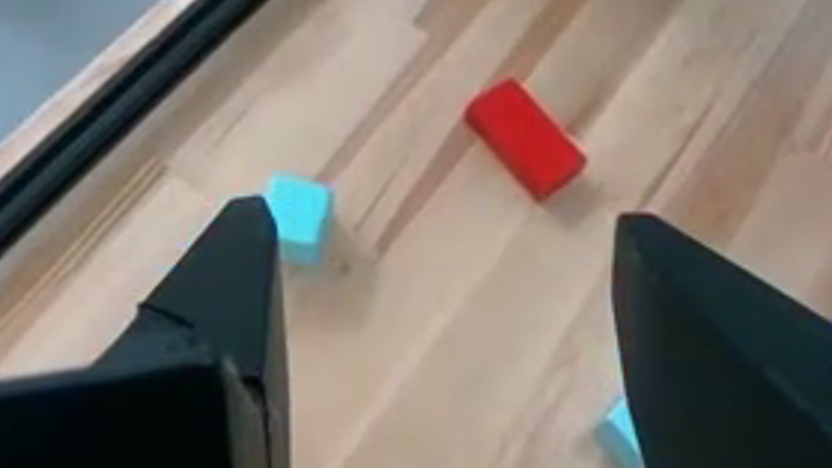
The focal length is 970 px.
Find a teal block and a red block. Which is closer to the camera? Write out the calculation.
Teal block: at (296, 195), depth ≈ 44.0 cm
Red block: at (508, 117), depth ≈ 48.9 cm
Compare the depths: 44.0 < 48.9
Closer to the camera: teal block
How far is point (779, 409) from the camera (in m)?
0.07
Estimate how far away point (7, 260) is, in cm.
44.1
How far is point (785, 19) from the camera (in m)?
0.56
